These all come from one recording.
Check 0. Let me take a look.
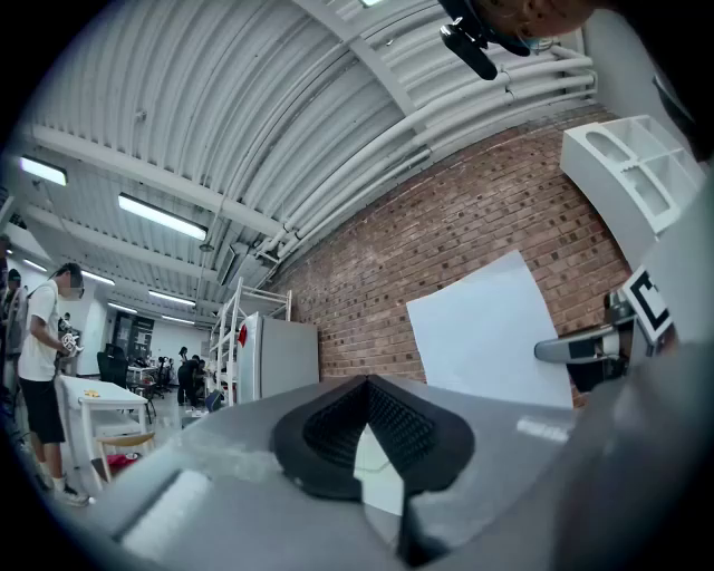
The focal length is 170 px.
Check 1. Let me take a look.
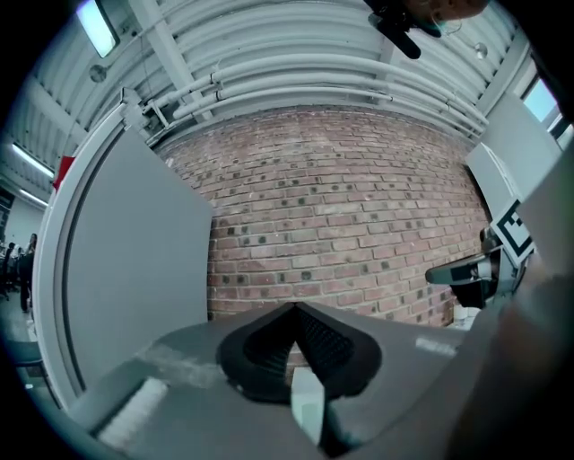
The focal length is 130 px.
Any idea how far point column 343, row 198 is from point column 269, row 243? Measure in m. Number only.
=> 0.42
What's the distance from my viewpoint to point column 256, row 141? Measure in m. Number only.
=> 0.82
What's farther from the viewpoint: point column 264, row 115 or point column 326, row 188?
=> point column 264, row 115
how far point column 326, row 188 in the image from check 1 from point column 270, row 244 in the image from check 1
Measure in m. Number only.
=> 0.40
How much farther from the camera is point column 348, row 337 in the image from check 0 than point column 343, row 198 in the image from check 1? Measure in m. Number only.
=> 0.64
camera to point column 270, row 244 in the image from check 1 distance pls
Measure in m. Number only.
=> 0.60
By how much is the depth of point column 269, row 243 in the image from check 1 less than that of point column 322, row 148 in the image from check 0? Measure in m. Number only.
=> 0.68
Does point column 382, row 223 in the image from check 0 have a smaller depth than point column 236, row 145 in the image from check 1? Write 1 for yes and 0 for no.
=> 0
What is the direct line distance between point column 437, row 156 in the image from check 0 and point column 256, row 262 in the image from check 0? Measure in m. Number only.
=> 2.53
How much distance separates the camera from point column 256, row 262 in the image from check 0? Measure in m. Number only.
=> 2.23
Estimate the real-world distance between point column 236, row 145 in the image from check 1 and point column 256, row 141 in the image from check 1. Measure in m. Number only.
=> 0.15
